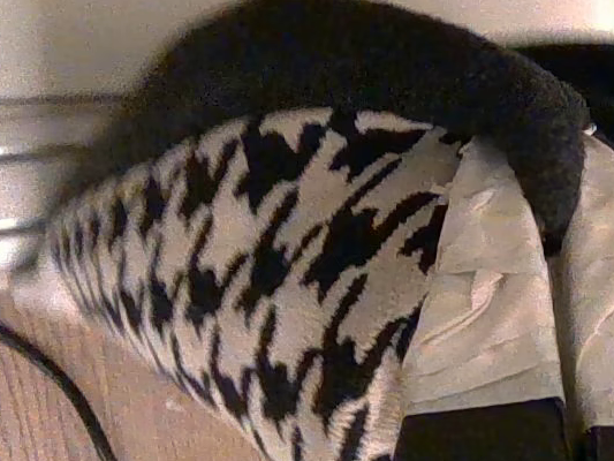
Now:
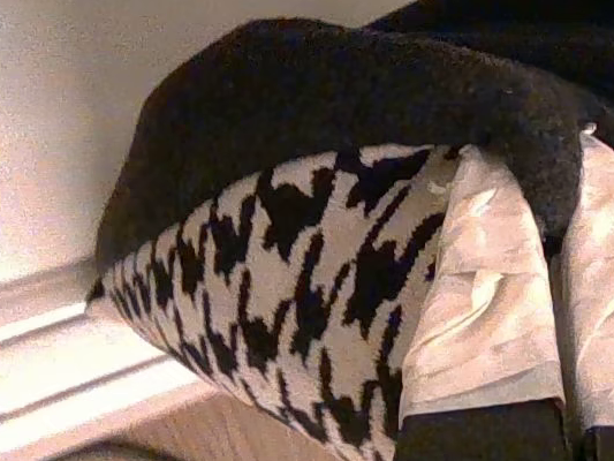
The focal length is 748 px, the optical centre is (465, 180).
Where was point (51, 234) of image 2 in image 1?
out of view
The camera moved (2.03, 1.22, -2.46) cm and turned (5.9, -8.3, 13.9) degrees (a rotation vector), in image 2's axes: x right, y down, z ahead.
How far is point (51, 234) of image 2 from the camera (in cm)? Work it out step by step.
Match in image 1: out of view, so can't triangulate
Estimated depth: about 46.2 cm
